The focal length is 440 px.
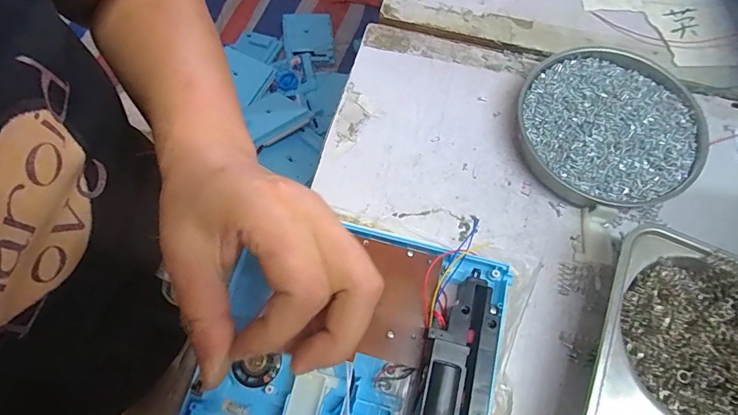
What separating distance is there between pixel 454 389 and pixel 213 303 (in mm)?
125

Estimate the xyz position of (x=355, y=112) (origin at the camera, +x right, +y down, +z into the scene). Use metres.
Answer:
(-0.011, -0.079, 0.359)

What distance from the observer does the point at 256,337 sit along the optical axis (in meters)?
0.171

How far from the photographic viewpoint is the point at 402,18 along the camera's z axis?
38.4 cm

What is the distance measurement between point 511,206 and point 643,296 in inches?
4.10

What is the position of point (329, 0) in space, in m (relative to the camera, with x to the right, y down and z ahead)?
(-0.114, -0.603, 1.273)

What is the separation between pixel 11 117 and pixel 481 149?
0.290 m

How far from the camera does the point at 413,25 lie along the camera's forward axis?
0.387m

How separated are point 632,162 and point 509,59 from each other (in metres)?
0.133

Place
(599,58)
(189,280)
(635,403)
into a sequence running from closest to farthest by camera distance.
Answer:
(189,280)
(635,403)
(599,58)

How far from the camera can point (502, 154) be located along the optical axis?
34.6cm

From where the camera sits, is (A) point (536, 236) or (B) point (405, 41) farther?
(B) point (405, 41)

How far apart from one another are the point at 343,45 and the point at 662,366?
1.058 meters

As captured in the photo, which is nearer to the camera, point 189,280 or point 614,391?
point 189,280

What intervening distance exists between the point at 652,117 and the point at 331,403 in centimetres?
31.7

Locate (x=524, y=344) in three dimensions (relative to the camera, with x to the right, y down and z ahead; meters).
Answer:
(0.105, 0.092, 0.295)

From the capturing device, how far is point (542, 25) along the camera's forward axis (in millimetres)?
382

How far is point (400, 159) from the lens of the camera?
0.344 metres

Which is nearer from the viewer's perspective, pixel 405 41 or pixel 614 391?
pixel 614 391

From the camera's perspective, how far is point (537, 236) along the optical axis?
32.2 cm

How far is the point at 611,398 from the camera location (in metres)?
0.249

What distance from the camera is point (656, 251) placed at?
27.4cm

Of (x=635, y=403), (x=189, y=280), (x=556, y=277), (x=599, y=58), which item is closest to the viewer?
(x=189, y=280)
